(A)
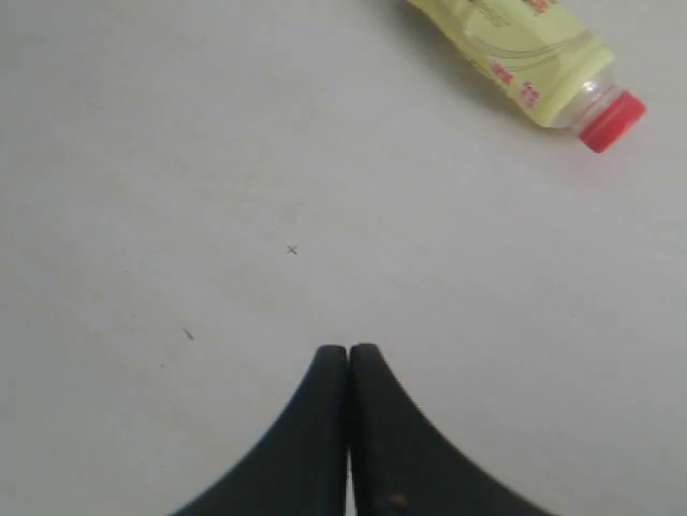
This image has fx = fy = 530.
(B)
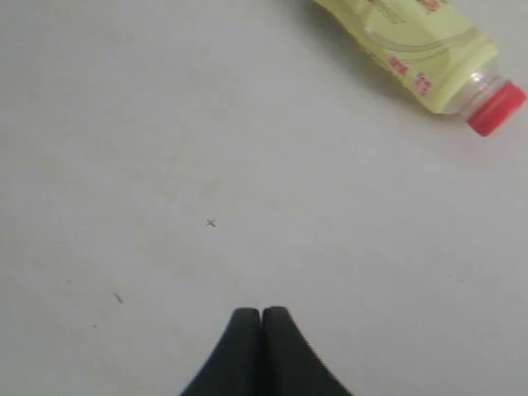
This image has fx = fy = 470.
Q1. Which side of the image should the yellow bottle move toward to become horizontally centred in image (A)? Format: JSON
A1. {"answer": "left"}

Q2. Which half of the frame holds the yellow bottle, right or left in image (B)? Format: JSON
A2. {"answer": "right"}

